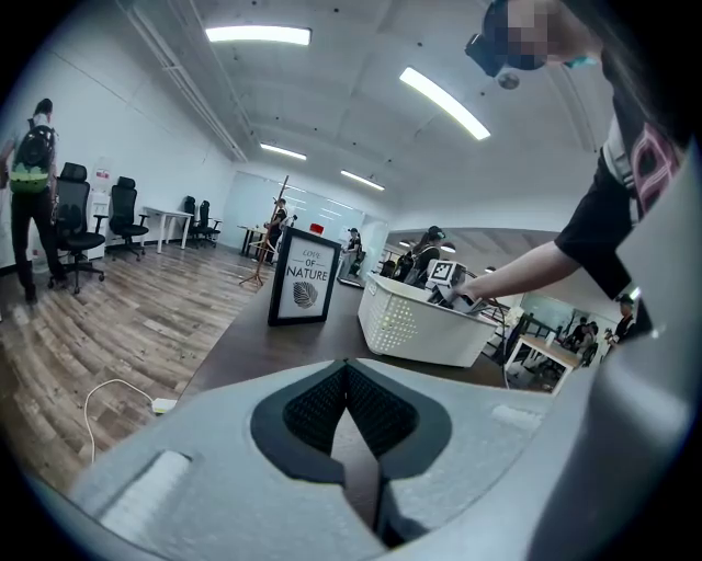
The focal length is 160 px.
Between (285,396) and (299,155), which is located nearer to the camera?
(285,396)

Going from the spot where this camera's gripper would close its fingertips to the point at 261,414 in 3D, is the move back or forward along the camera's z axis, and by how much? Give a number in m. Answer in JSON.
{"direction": "back", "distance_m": 0.063}

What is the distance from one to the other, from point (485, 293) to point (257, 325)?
520 millimetres

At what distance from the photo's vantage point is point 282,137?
12.143 feet

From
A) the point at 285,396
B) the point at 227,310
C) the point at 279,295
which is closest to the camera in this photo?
the point at 285,396

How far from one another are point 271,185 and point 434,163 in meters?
4.416

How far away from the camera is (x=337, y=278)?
40.76 inches

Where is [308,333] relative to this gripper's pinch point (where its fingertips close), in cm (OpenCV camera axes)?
(-9.2, 6.7, 23.7)

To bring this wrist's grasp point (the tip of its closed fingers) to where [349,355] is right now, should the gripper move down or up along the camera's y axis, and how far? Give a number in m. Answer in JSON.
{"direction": "down", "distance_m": 0.101}

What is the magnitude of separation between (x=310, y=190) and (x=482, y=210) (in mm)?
4409

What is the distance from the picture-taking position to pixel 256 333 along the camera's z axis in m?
0.278

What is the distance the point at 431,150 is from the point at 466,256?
298.5 cm

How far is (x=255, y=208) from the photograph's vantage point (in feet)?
14.092

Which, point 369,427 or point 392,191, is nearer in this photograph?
point 369,427

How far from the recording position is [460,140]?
2161 millimetres

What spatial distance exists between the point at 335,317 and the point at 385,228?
5286 mm

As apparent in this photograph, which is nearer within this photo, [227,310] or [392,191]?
[227,310]

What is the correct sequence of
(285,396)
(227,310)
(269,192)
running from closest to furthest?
(285,396) → (227,310) → (269,192)

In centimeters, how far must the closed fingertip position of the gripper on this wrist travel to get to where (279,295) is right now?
26.1

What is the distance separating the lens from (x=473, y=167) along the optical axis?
2.530 m

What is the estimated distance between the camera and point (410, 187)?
4.536 metres

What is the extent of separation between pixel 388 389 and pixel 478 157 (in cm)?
412.2

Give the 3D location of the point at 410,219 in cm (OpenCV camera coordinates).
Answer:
(182.0, -169.6, 446.8)

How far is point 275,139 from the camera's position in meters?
3.802

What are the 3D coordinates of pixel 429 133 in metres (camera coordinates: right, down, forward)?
(1.553, -2.764, 2.362)

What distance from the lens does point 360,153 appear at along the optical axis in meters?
3.848

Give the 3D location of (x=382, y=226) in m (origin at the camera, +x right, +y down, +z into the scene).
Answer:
(1.144, -1.723, 5.272)
